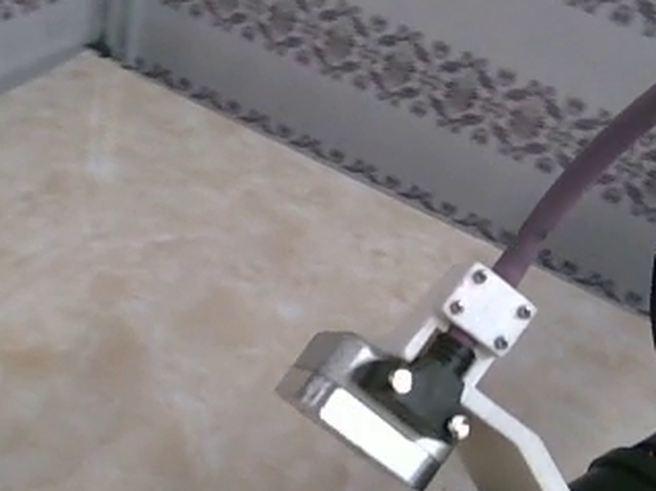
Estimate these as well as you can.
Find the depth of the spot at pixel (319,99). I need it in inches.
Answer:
The depth is 30.9 inches.
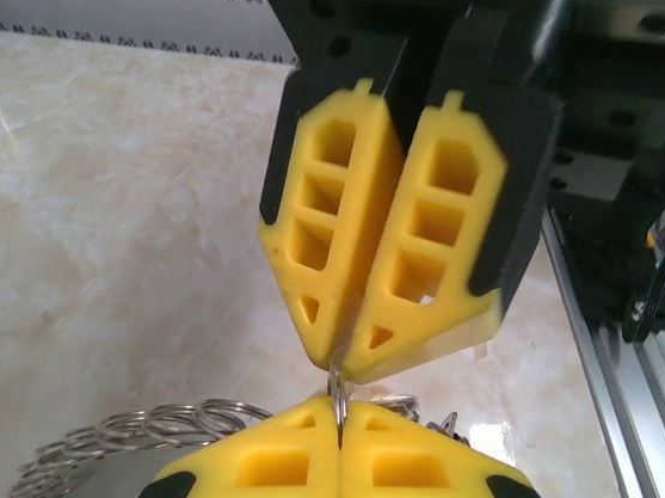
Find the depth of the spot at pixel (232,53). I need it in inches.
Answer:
The depth is 25.3 inches.
